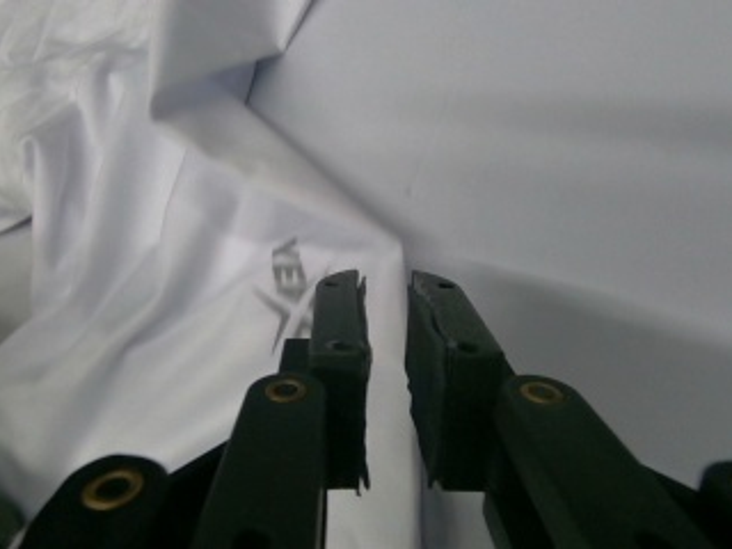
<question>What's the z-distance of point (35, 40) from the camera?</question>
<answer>About 0.264 m.</answer>
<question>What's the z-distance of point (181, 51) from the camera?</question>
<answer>About 0.174 m.</answer>
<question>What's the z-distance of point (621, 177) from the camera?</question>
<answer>About 0.127 m.</answer>
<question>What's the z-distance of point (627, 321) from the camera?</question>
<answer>About 0.115 m.</answer>
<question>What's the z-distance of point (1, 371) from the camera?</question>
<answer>About 0.174 m.</answer>
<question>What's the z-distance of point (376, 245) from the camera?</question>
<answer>About 0.136 m.</answer>
